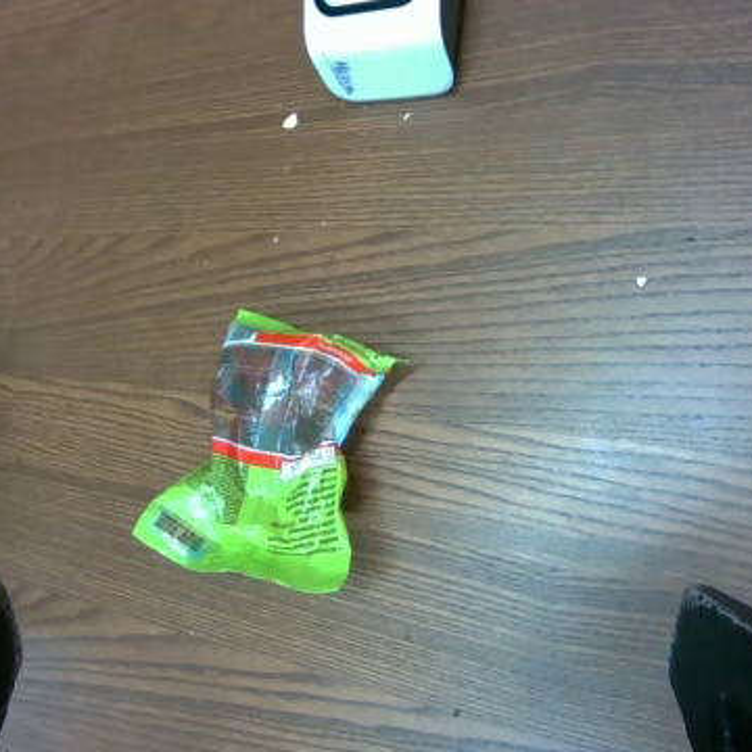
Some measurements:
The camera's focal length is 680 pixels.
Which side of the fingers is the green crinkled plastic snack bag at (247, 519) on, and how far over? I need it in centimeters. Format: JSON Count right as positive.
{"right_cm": -5.7}

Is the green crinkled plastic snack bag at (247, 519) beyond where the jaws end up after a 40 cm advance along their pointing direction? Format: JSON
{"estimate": false}

